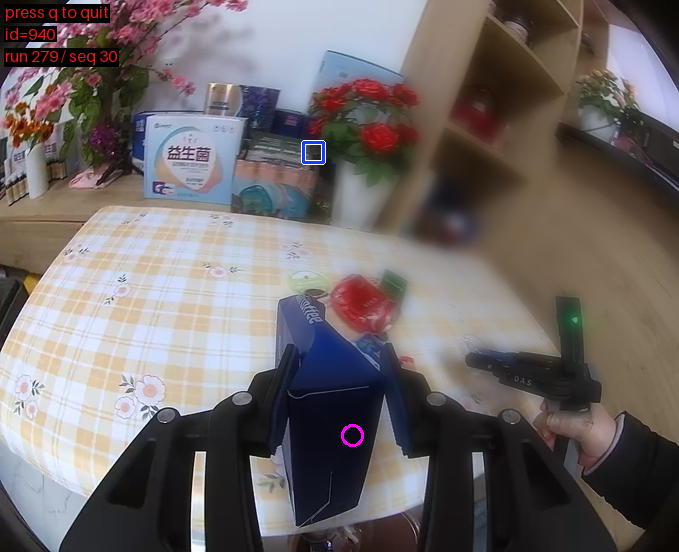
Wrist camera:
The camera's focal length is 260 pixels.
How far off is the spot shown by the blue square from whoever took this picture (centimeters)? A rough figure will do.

68 cm

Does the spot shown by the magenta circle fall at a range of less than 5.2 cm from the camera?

no

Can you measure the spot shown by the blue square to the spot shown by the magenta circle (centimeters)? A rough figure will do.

73 cm

